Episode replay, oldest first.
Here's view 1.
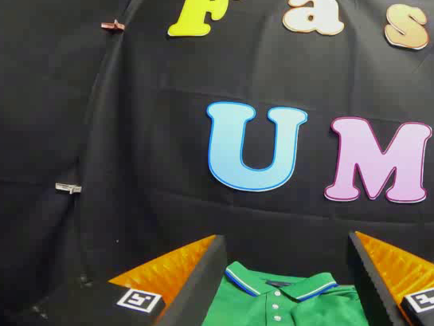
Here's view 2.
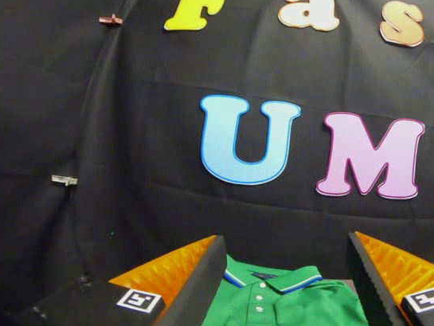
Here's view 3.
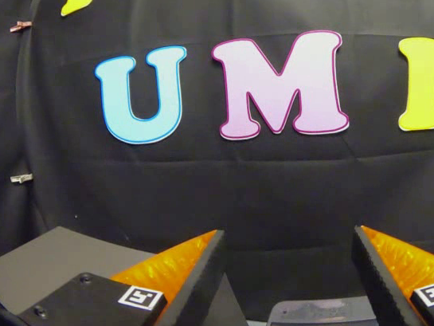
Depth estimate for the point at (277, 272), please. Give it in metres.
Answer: Roughly 0.747 m
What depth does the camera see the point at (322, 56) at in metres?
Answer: Roughly 0.522 m
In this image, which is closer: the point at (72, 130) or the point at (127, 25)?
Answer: The point at (127, 25)
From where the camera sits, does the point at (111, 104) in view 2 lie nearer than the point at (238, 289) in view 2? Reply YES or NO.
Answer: NO
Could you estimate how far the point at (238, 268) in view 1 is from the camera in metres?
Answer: Roughly 0.434 m
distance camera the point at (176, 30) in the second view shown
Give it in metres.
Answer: Roughly 0.980 m
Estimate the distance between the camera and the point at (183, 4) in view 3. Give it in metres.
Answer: Roughly 0.595 m
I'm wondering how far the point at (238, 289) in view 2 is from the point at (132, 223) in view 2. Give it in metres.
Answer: Roughly 0.753 m
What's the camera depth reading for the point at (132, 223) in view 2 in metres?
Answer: Roughly 1.003 m
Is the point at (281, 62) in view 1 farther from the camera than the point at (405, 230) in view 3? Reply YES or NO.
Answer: YES
